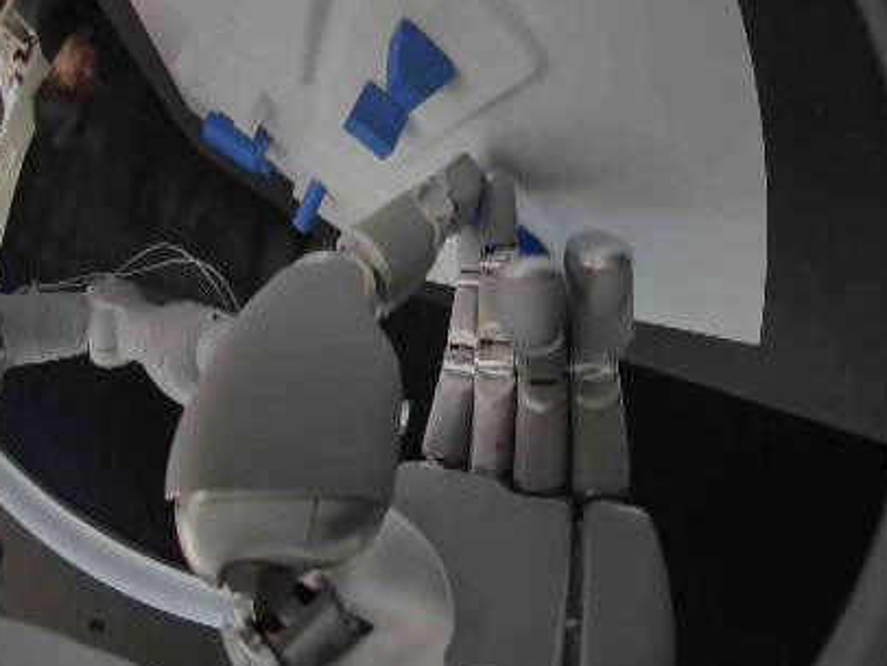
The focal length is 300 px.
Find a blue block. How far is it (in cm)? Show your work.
Position in the image: (418, 66)
Edge pixels: (389, 46), (434, 91)
Size in the image = √((434 - 389)² + (91 - 46)²) = 64 px
Physical size ≈ 1.7 cm
Depth = focal length × physical size / size in the image = 300 × 1.7 / 64 = 8.0 cm
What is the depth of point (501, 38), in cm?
6.6
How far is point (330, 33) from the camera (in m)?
0.102
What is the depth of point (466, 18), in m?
0.065
